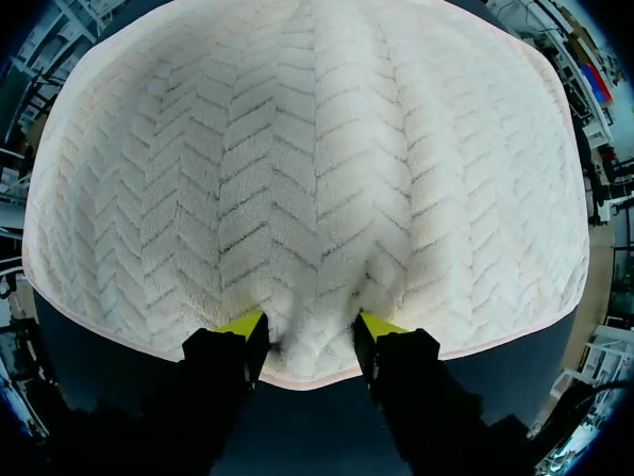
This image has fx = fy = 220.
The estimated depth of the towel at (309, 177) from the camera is 10 cm.
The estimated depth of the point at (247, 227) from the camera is 10 cm.
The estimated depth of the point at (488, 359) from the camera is 10 cm.
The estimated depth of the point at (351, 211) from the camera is 10 cm.
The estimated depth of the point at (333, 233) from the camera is 10 cm.
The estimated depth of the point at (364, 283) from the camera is 10 cm.
